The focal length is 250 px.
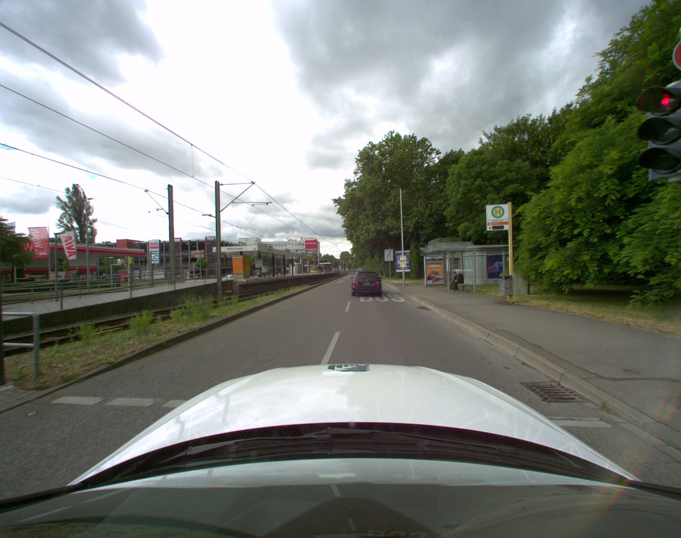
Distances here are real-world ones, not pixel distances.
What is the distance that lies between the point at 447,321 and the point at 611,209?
208 inches

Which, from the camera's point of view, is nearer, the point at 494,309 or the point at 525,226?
the point at 494,309

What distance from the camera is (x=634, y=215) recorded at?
6116 mm

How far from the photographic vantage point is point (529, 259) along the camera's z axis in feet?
36.1

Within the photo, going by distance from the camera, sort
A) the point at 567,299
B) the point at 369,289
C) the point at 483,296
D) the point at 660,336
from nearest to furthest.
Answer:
the point at 660,336
the point at 567,299
the point at 483,296
the point at 369,289

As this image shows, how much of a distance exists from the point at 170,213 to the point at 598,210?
21.1 m

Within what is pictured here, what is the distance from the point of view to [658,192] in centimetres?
504

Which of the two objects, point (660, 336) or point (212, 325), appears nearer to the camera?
point (660, 336)

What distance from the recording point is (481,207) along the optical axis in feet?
77.6

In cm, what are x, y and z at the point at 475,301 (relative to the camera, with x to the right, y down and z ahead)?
(508, 130, 994)

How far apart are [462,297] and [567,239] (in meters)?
4.21

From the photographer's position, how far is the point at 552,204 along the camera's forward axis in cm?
768

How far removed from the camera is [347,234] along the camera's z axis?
133ft

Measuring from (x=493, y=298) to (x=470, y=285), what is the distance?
597 cm

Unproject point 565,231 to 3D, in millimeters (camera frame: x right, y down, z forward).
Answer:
(6872, -1119, 7957)

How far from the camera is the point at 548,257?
26.8ft

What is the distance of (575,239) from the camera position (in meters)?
7.56

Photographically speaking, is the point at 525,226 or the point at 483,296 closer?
the point at 525,226

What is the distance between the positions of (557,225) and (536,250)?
6.19 feet

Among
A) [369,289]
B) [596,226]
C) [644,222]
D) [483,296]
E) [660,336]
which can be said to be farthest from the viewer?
[369,289]

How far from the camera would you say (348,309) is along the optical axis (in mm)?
9821

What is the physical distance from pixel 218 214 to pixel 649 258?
1881 cm

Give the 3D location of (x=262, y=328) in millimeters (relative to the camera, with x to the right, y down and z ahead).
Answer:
(-2187, 1588, 6735)
